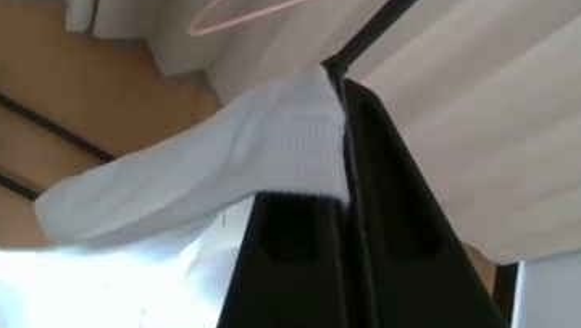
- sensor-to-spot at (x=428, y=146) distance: 1.3 m.
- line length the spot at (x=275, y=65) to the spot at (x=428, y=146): 0.4 m.
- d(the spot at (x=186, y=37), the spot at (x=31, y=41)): 0.4 m.
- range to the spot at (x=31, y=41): 1.3 m.
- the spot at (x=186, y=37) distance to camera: 1.2 m.
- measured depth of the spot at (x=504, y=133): 1.1 m.
